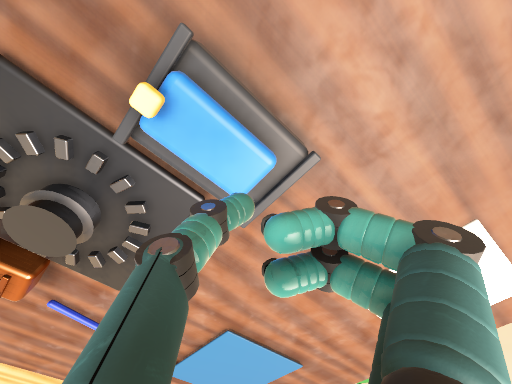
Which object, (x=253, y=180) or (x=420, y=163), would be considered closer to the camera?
(x=253, y=180)

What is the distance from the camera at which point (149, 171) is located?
0.775 ft

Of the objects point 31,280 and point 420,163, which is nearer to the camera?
point 420,163

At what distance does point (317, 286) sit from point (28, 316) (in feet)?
1.766

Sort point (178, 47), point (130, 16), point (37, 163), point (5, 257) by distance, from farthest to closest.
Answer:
point (5, 257) → point (37, 163) → point (130, 16) → point (178, 47)

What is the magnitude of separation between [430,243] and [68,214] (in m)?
0.288

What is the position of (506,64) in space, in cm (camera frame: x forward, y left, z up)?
(19.9, -22.2, 11.3)

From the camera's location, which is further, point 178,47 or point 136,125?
point 136,125

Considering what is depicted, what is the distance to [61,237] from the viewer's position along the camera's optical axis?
0.735ft

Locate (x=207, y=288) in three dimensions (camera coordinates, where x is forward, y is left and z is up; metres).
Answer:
(0.351, 0.076, -0.151)

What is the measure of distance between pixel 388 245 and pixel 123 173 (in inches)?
9.80

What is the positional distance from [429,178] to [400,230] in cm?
23.9

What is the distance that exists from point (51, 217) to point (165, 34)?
0.196m

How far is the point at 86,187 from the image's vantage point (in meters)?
0.246

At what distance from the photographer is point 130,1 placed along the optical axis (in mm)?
176

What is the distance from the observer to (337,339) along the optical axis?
0.428 m

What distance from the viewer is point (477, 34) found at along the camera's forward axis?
0.615 ft

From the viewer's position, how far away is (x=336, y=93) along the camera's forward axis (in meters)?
0.210

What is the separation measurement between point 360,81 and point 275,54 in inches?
3.20

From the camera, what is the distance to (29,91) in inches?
7.76

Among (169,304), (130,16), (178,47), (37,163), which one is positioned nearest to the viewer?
(169,304)

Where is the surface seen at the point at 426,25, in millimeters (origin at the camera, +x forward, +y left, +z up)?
(184, -140, 137)

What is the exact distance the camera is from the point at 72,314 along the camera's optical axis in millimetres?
371
